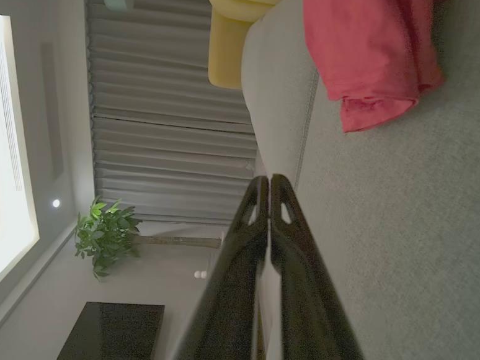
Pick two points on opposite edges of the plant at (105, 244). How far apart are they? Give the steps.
Actual span ≈ 70.6 cm
Endpoints: (104, 275), (108, 208)
Apparent span = √((108 − 104)² + (275 − 208)²) = 67 px
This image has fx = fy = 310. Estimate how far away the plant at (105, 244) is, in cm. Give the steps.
Distance = focal length × actual span / apparent span = 310 × 70.6 / 67 = 326.7 cm
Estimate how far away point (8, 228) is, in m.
2.623
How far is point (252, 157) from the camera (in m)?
3.912
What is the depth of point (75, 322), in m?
2.572
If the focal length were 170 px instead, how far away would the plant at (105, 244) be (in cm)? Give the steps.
Distance = focal length × actual span / apparent span = 170 × 70.6 / 67 = 179.1 cm
